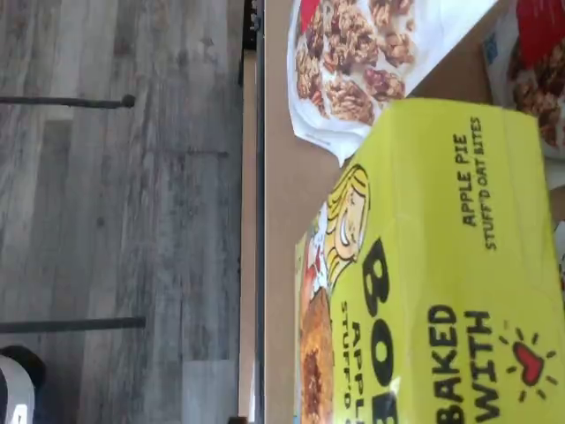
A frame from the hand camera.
Give me the direct distance from point <74, 248> to point <403, 228>. (in metres) Use a full sentence.
The straight-line distance between point <74, 248> and point <403, 228> is 0.971 m.
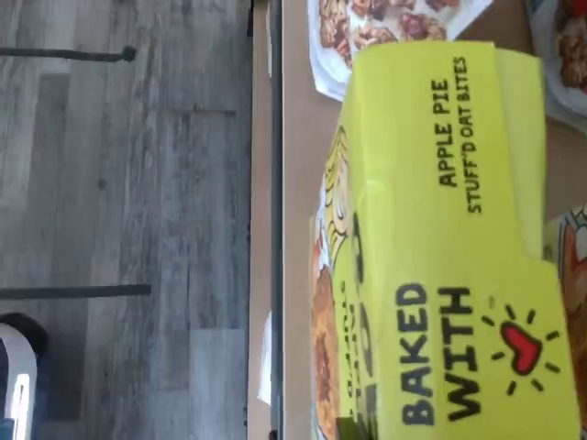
Give me the direct distance from point <77, 197> to point <142, 264>. (in metres) Use a full sentence.
The straight-line distance between point <77, 197> and point <142, 264> is 0.172 m.
